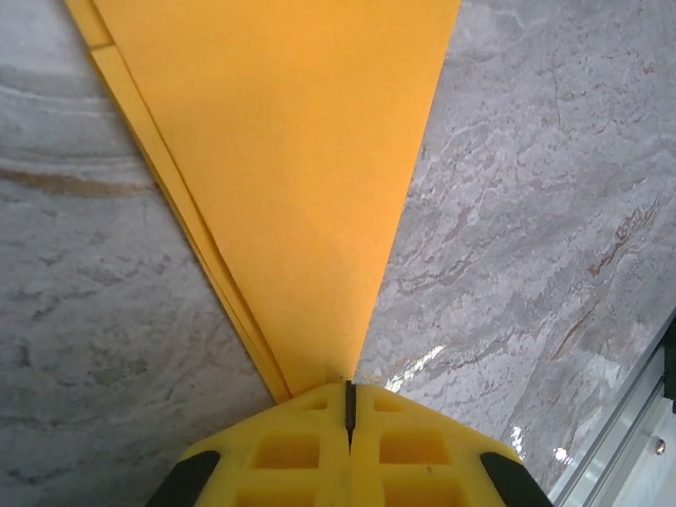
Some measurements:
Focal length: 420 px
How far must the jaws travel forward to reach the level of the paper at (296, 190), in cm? roughly 0.7 cm
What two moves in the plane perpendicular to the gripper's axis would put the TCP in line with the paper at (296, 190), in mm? 10 mm left, then 49 mm up
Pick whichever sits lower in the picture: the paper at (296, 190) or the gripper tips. the gripper tips
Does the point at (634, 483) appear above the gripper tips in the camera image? no
